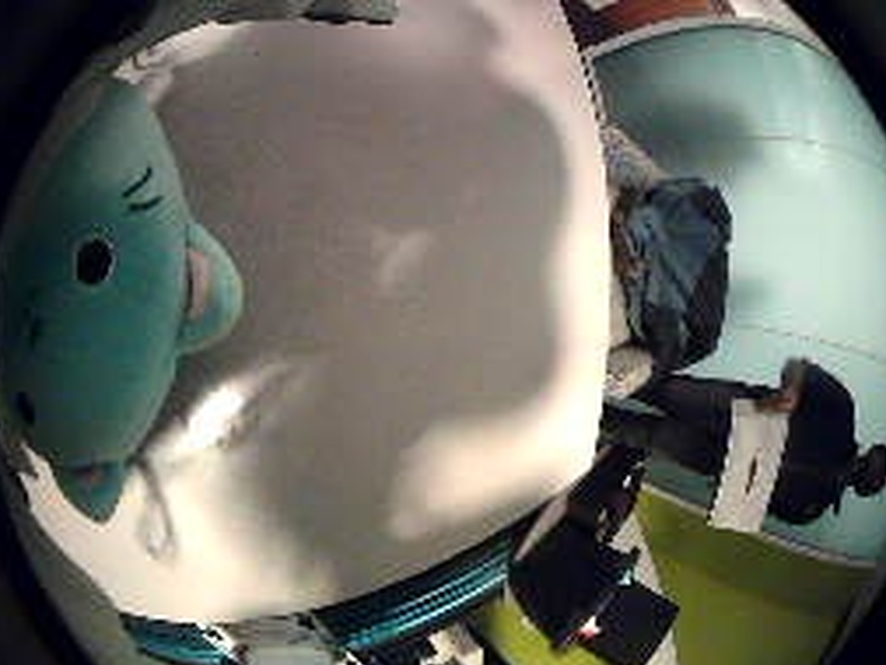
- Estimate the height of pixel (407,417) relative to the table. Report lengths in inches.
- approximately 0.0 inches
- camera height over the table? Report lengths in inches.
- approximately 4.8 inches
